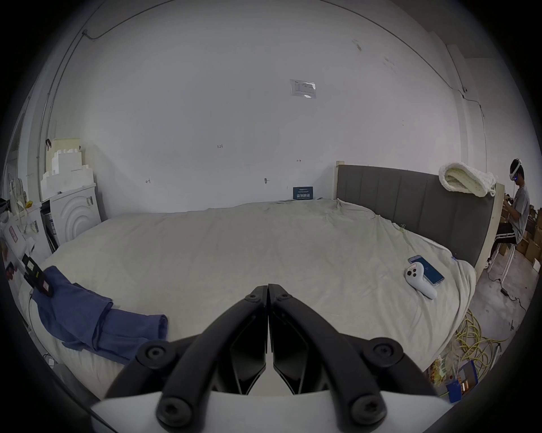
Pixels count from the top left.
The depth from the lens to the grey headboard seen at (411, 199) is 541 millimetres.
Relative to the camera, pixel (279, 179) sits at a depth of 1241 millimetres.
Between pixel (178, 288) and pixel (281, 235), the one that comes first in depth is pixel (178, 288).
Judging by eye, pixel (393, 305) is 276 millimetres from the camera.
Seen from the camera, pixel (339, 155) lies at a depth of 1261 millimetres.
